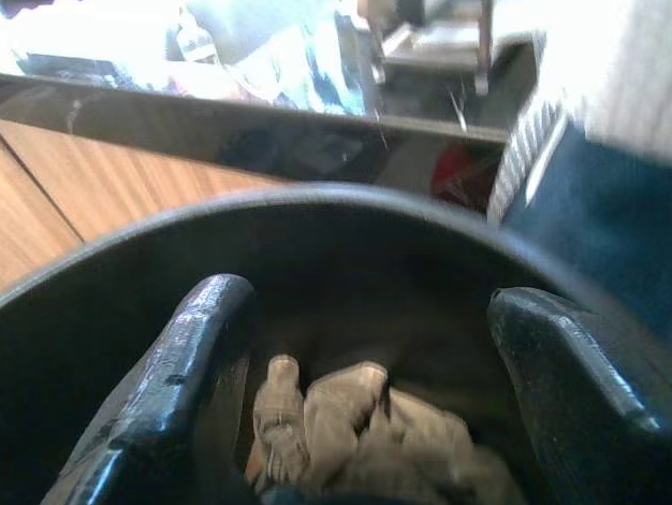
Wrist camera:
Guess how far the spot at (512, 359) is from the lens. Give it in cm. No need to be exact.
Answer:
Around 9 centimeters.
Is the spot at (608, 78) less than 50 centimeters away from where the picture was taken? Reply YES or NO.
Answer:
YES.
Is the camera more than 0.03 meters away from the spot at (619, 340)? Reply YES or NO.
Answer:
YES.
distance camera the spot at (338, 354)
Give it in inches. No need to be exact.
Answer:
Around 11 inches.
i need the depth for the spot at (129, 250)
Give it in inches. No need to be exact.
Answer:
Around 8 inches.
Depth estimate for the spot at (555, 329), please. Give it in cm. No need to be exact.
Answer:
Around 7 centimeters.
